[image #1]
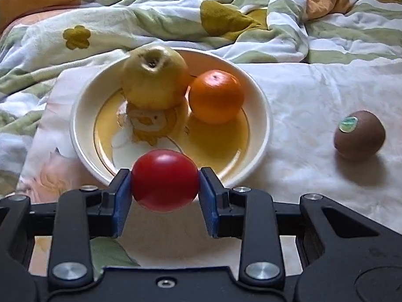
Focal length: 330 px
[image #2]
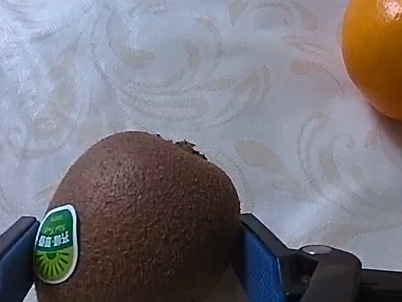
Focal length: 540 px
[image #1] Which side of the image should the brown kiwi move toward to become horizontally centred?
Left.
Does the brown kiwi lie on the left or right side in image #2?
Left.
